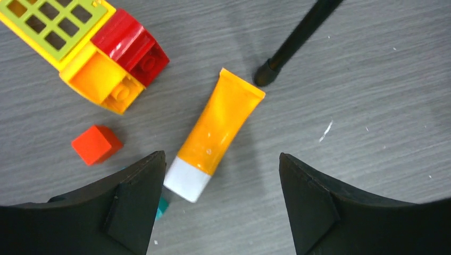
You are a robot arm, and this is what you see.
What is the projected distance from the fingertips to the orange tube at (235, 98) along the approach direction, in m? 0.071 meters
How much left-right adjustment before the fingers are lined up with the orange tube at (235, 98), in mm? Right by 12 millimeters
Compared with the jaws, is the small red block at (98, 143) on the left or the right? Left
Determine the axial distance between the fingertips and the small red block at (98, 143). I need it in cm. 2.8 centimeters
